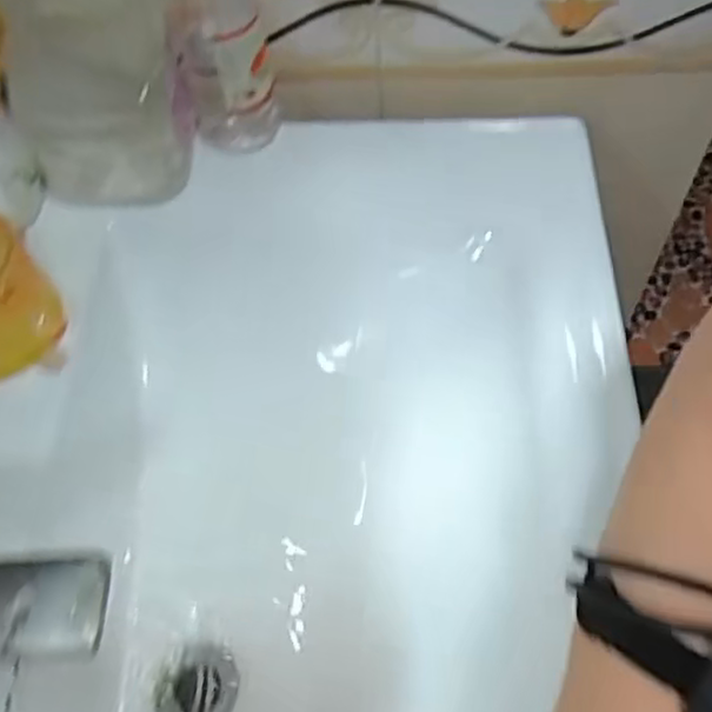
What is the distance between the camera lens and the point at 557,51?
59.9 centimetres

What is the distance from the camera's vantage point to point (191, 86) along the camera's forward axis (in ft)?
1.920

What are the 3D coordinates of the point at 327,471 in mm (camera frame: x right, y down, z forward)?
(-23, 96, 668)

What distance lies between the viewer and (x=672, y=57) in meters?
0.599

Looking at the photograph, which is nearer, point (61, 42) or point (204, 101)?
point (61, 42)

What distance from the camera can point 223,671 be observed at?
0.587 meters

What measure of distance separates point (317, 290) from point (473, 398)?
16.5 cm

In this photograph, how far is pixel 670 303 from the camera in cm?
155.2

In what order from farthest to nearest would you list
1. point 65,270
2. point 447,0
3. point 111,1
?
point 65,270 → point 447,0 → point 111,1

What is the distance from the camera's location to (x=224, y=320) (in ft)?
2.181

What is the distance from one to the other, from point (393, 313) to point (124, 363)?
226mm

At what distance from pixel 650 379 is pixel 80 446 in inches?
46.51

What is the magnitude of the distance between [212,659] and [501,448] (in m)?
0.278

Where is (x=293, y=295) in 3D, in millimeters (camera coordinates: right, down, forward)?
(-53, -52, 670)

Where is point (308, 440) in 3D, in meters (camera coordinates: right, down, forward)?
(-0.039, 0.071, 0.671)

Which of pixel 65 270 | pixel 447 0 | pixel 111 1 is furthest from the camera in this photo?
pixel 65 270

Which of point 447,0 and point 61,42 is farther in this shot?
point 447,0

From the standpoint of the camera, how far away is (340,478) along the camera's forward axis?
668 millimetres

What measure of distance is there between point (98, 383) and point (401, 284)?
0.259 metres

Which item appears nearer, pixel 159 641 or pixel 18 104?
pixel 18 104

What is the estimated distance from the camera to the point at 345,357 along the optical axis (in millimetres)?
679

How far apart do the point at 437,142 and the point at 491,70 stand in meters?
0.077

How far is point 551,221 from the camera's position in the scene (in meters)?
0.636
